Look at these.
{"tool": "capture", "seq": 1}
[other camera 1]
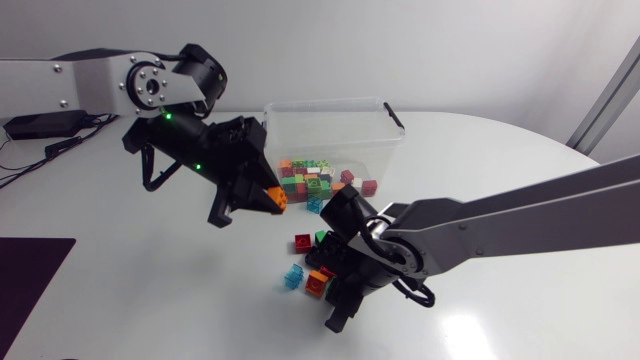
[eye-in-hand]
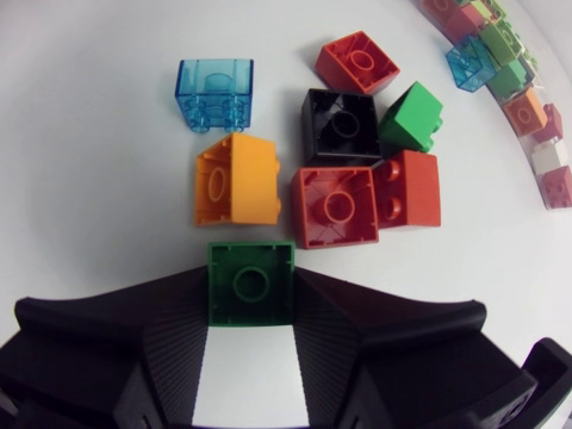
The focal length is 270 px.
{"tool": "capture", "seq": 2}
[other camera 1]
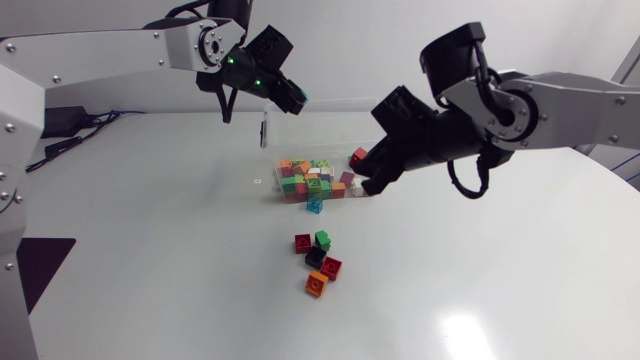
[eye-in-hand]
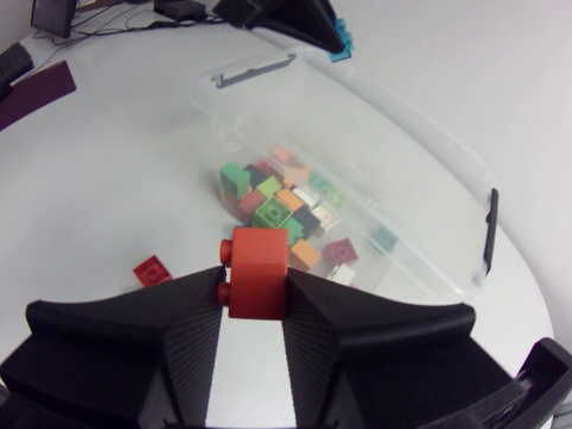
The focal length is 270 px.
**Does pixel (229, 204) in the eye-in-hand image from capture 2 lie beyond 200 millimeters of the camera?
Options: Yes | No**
Yes

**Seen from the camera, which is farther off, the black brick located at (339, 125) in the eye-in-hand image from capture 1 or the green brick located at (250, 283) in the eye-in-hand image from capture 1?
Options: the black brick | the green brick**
the black brick

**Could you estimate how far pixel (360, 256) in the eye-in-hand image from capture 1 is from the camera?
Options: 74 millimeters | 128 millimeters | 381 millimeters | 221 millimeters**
128 millimeters

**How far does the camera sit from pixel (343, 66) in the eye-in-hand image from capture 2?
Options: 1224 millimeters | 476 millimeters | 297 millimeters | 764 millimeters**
297 millimeters

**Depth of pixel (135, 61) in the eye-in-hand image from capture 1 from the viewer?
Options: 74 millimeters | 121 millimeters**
121 millimeters

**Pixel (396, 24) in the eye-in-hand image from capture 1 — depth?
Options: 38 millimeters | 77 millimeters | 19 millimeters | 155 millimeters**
155 millimeters

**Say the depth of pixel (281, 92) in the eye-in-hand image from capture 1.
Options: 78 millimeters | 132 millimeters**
132 millimeters

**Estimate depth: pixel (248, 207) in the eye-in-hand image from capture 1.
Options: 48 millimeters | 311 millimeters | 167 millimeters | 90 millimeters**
90 millimeters

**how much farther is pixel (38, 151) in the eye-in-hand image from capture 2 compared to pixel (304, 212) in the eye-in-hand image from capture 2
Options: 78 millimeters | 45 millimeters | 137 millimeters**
78 millimeters

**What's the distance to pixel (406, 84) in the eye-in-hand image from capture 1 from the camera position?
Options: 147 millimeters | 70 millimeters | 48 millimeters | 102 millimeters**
147 millimeters

